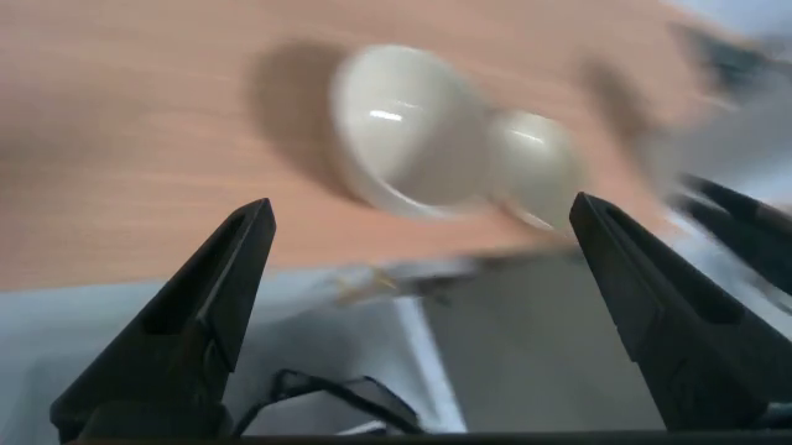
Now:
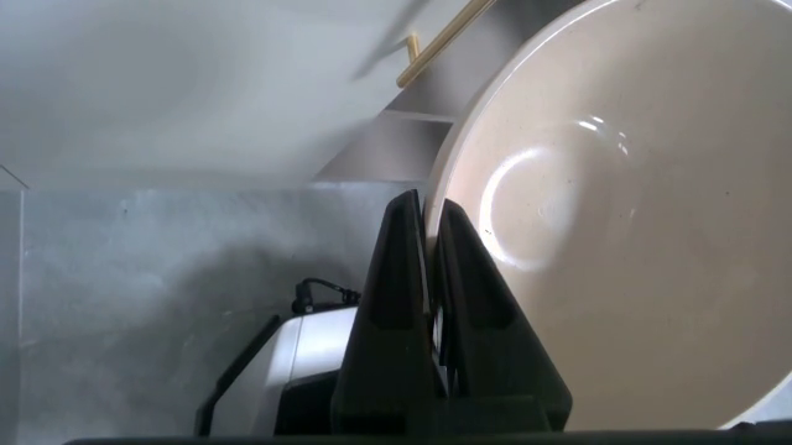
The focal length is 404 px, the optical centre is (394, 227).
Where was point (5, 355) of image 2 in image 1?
out of view
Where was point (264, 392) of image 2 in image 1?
out of view
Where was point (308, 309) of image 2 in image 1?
[282, 398]
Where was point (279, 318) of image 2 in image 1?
[259, 408]
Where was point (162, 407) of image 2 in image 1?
out of view
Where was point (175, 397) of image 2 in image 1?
out of view
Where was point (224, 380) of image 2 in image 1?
out of view
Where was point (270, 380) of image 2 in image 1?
out of view
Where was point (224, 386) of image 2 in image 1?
out of view
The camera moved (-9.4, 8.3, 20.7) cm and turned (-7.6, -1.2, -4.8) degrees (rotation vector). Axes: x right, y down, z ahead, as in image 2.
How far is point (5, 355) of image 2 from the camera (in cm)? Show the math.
Same point in image 1: out of view, so can't triangulate
Estimated depth ≈ 58.3 cm
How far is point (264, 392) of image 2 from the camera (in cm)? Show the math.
Same point in image 1: out of view, so can't triangulate
Estimated depth ≈ 54.6 cm
